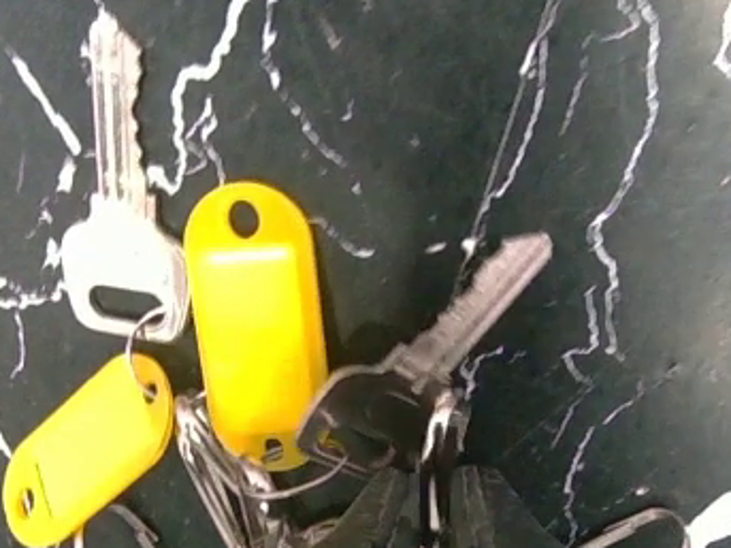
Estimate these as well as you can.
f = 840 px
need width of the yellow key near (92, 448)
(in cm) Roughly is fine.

around 2 centimetres

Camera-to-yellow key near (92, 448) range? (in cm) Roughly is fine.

around 15 centimetres

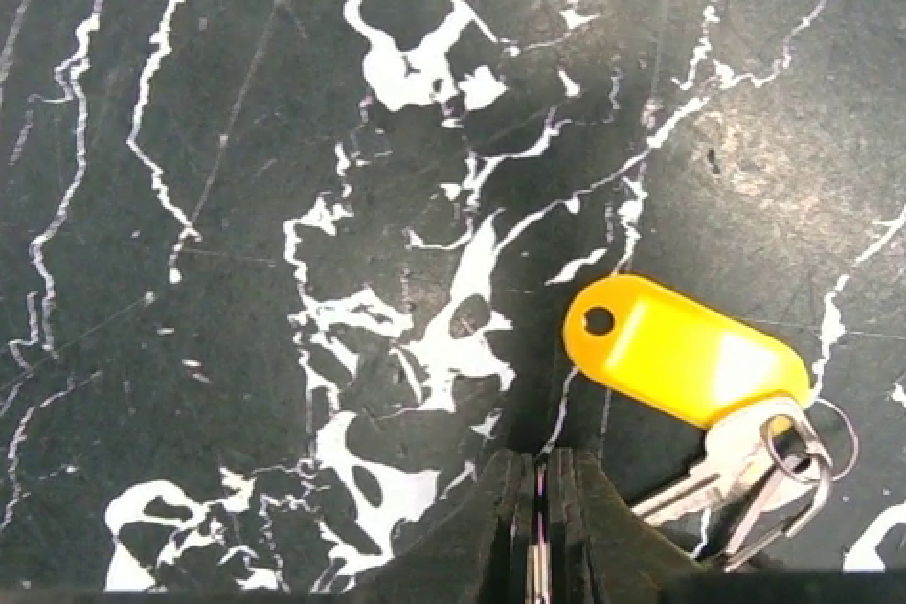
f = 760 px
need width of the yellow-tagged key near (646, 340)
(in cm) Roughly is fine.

around 2 centimetres

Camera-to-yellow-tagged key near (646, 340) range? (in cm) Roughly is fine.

around 14 centimetres

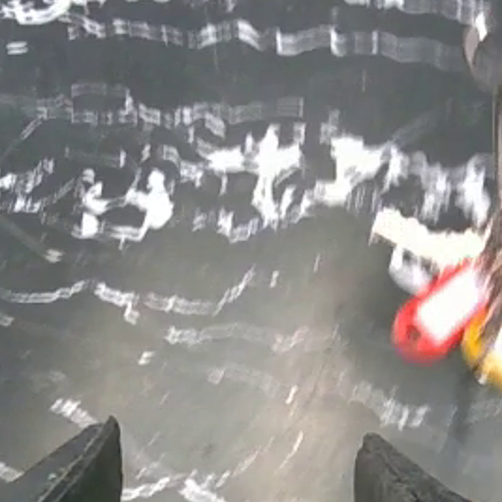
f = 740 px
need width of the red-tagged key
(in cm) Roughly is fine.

around 2 centimetres

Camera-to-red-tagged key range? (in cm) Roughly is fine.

around 27 centimetres

